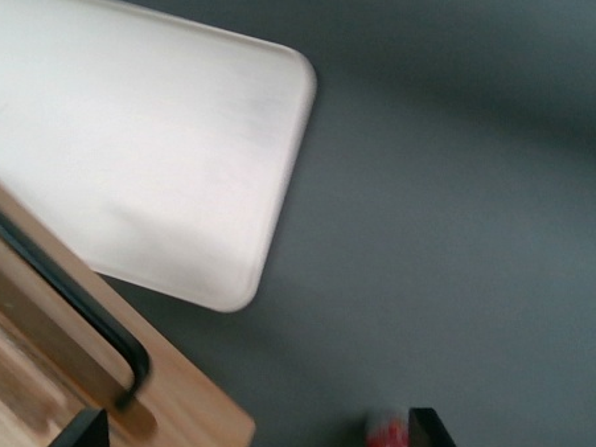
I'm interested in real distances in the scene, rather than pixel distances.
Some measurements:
How far is point <368, 324> away from point <459, 240>? No need to be exact.
12 cm or so.

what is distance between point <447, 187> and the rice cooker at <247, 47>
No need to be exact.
I'd need a view that shows the rice cooker, and this one doesn't.

Give me the depth of point <535, 303>. No need to be exact.
It's roughly 50 cm from the lens.

Based on this photo, what's the distance between point <549, 87> and the handle at <53, 273>? No need to be exact.
I get 45 cm.

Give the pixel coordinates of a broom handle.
I can't answer that: there isn't a broom handle in the photo.

